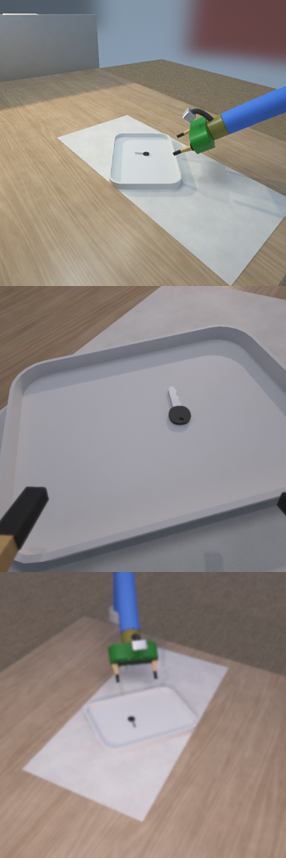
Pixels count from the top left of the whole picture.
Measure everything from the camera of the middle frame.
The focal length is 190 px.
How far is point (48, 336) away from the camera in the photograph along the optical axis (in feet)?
0.86

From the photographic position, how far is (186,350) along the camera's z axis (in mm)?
232

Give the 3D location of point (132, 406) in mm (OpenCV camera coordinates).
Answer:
(-11, -23, 187)

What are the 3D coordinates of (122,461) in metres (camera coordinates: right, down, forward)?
(-0.018, 0.027, 0.156)

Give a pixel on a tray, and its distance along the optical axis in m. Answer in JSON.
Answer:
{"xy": [152, 462], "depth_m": 0.156}

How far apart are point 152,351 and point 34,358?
154 millimetres

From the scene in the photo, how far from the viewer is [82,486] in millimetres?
145

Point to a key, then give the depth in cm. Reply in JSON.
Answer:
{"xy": [177, 409], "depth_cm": 18.0}

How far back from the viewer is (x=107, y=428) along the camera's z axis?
6.83 inches

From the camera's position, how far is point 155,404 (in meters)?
0.19

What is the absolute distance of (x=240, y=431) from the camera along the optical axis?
17.1 centimetres

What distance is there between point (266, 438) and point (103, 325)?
25.2cm

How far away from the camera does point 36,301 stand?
321 millimetres

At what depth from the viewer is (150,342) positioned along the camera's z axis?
22.0 cm
